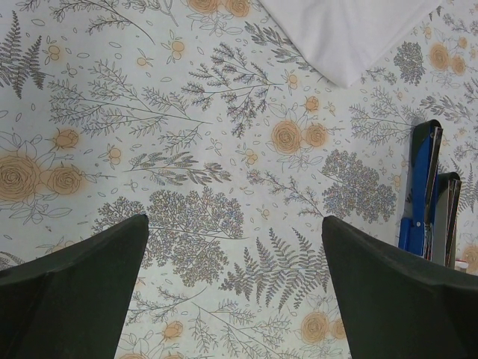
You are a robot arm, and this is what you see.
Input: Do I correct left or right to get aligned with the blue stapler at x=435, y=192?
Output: Measured against the claw, the blue stapler at x=435, y=192 lies right.
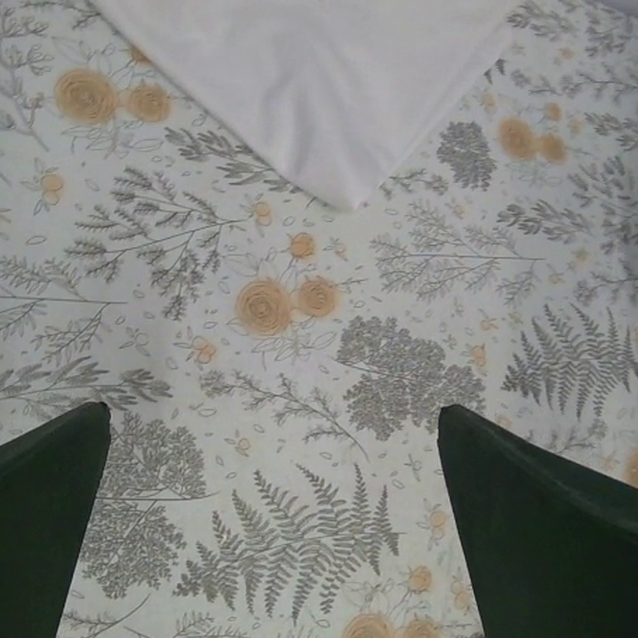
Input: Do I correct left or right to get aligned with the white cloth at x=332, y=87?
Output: Measured against the claw, the white cloth at x=332, y=87 lies right.
